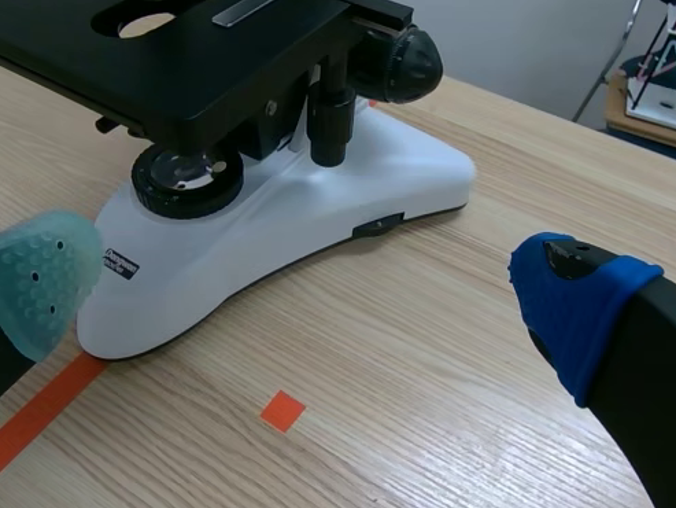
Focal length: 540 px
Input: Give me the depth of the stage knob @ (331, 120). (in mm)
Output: Estimated at 298 mm.
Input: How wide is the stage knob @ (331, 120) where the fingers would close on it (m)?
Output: 0.025 m or so.
